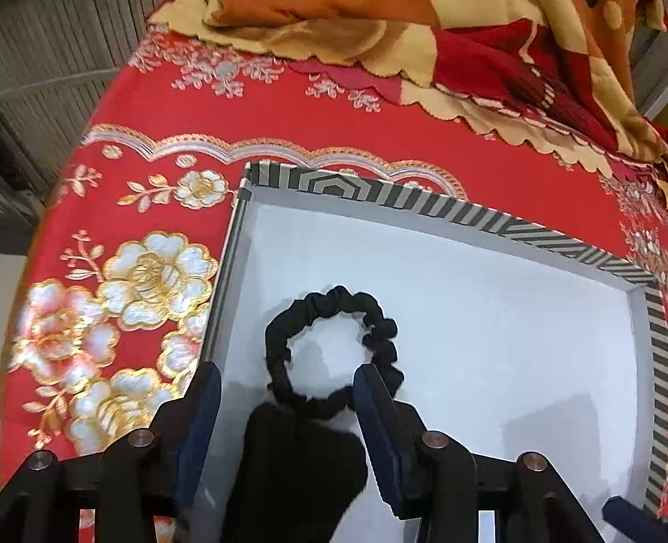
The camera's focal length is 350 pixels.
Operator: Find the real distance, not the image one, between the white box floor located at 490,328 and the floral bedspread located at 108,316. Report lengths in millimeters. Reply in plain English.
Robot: I get 212 mm.
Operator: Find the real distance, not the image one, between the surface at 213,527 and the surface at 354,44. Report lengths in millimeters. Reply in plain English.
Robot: I get 347 mm.
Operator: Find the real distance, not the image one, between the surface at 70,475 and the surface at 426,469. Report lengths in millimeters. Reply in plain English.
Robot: I get 87 mm.
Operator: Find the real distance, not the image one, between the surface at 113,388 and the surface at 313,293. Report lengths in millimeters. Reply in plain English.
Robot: I get 111 mm.
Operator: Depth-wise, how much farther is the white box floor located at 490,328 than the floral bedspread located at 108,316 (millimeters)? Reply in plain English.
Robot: Depth difference is 38 mm.
